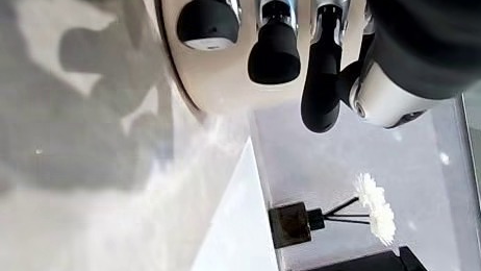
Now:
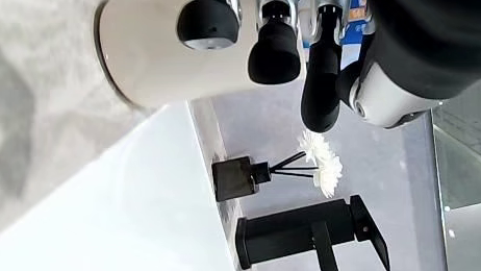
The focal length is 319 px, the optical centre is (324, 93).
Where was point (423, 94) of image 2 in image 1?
on the gripper
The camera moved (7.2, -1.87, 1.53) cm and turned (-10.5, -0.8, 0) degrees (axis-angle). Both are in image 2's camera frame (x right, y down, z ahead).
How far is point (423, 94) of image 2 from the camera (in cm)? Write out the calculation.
Match in image 1: it moves with the camera, so can't triangulate
Depth ≈ 8.2 cm
